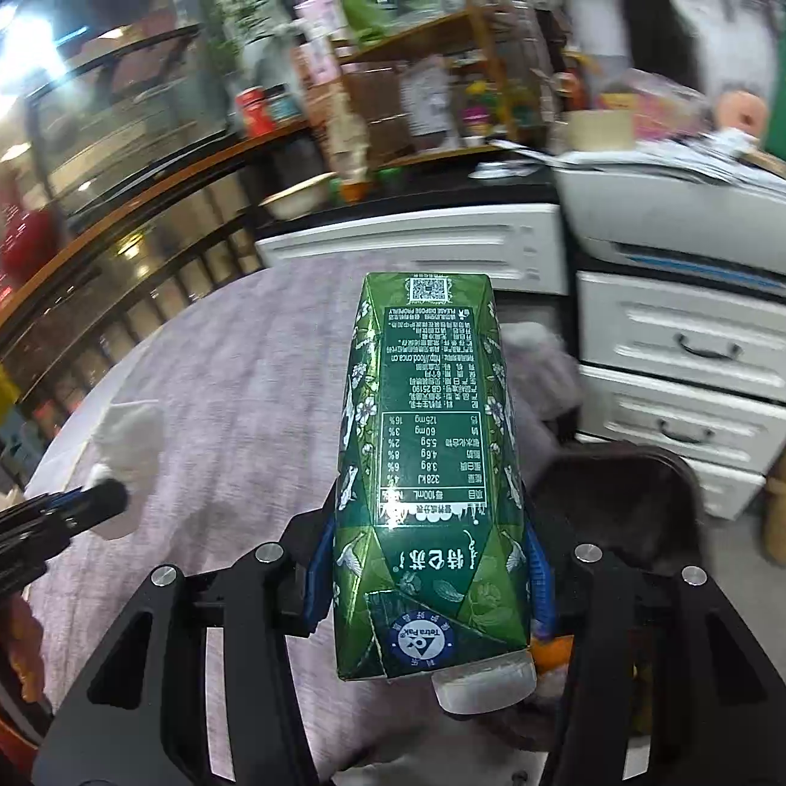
**Question:** Report the depth value at the mauve woven cloth. Report lengths in metres. Number only.
**Answer:** 0.337

**Question:** Report the depth value at the green carton at 430,587. Report lengths in metres. Number only.
**Answer:** 0.073

**Question:** Determine whether the green carton at 430,587 is narrower than 0.029 meters. (yes/no)
**Answer:** no

